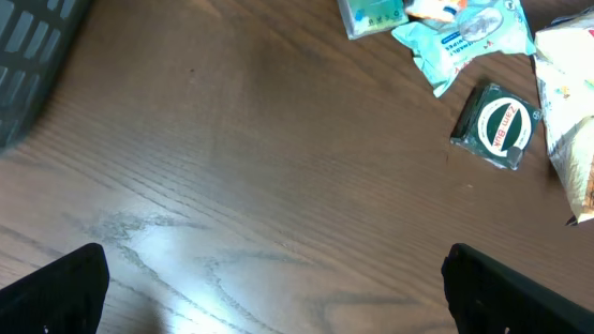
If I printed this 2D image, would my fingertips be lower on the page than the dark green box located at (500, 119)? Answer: Yes
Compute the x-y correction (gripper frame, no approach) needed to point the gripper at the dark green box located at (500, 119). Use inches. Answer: Right by 8.4 inches and down by 2.0 inches
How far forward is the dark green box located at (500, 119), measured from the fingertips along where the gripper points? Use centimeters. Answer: Approximately 23.1 centimeters
